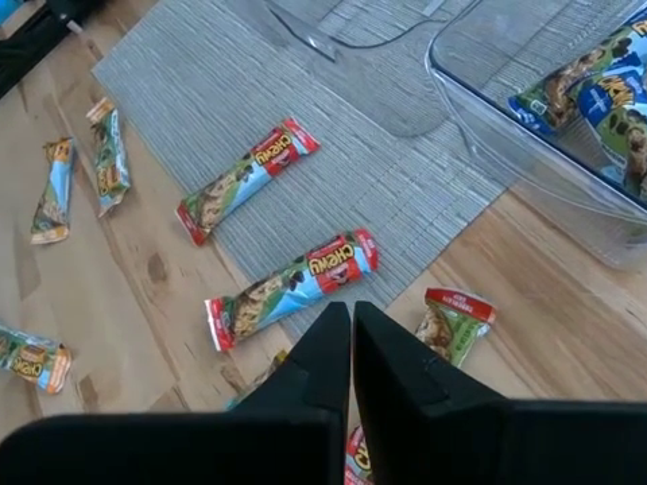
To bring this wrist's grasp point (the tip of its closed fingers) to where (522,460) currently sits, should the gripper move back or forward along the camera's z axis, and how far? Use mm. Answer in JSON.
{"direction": "back", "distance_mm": 73}

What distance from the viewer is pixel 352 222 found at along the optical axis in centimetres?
32.6

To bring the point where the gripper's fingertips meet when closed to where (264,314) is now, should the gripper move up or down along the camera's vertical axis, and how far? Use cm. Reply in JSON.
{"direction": "down", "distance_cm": 3.2}

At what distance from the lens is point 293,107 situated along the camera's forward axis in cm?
39.2

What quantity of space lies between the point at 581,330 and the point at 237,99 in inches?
13.56

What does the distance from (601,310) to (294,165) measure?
9.41 inches

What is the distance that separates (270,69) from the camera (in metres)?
0.421

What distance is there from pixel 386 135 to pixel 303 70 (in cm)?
11.7

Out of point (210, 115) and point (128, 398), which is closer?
point (128, 398)

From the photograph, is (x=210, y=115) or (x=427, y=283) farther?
(x=210, y=115)

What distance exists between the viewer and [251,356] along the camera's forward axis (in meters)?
0.315

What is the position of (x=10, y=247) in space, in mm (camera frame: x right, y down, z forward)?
(-349, 5, 472)

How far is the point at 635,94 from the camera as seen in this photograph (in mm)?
255

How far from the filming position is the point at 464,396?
0.061 metres

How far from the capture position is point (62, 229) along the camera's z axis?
1.454ft

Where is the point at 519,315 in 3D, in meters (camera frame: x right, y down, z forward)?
(0.116, 0.044, 0.263)

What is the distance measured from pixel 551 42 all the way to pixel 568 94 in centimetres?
6.4

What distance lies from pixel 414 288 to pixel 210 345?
15.9 centimetres

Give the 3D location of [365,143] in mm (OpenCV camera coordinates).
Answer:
(33, -78, 348)

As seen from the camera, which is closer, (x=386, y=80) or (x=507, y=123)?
(x=507, y=123)

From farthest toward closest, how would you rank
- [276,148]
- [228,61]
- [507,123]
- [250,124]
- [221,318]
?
1. [228,61]
2. [250,124]
3. [276,148]
4. [221,318]
5. [507,123]

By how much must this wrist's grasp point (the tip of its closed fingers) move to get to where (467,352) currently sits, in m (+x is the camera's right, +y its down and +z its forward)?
(0.077, 0.046, 0.149)

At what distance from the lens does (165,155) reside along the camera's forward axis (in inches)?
17.00

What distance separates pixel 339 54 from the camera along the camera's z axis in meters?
0.394

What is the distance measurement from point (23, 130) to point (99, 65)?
0.439ft

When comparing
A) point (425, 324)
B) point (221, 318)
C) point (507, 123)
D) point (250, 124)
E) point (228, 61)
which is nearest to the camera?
point (507, 123)

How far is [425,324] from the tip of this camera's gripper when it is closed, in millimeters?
169
